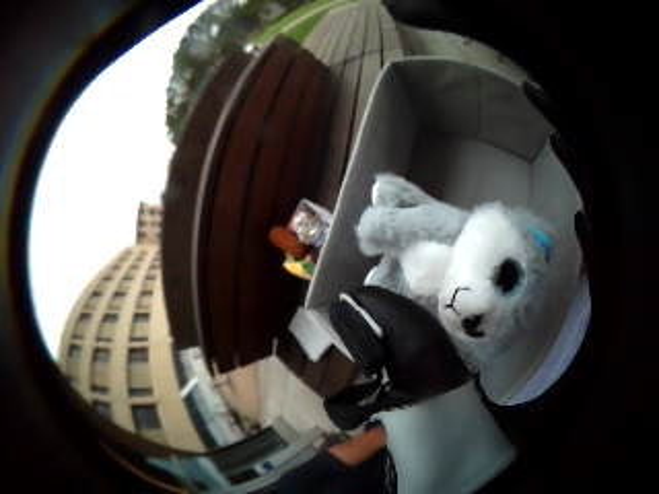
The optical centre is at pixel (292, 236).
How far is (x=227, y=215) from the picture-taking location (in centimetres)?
72.7

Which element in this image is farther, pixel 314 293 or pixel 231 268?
pixel 231 268

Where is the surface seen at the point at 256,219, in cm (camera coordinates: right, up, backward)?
(-18.5, 8.9, -80.3)

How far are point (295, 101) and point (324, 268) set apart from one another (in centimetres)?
101.1

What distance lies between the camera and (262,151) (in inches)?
29.29

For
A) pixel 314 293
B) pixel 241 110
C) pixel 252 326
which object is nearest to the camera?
pixel 314 293

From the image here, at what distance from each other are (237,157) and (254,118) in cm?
23.4

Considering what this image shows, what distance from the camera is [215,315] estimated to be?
0.769 metres

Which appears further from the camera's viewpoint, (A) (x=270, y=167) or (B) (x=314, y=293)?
(A) (x=270, y=167)

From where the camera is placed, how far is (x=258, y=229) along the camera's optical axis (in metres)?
0.820

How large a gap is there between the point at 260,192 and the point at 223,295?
0.579 m

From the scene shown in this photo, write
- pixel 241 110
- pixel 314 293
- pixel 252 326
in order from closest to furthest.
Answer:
pixel 314 293, pixel 241 110, pixel 252 326

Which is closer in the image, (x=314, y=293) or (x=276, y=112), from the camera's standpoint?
(x=314, y=293)

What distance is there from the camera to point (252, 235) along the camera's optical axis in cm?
80.8

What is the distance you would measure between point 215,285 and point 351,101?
4.026ft

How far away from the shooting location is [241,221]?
77.0cm

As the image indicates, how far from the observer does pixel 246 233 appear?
2.591ft

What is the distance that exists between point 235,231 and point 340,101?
94.5 cm

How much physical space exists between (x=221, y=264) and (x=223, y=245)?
0.317 feet

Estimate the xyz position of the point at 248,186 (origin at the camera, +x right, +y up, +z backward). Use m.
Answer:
(-0.219, 0.249, -0.753)

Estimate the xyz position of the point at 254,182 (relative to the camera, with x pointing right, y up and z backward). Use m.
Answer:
(-0.190, 0.271, -0.759)

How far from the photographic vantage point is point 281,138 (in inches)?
30.67

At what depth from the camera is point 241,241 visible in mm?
795
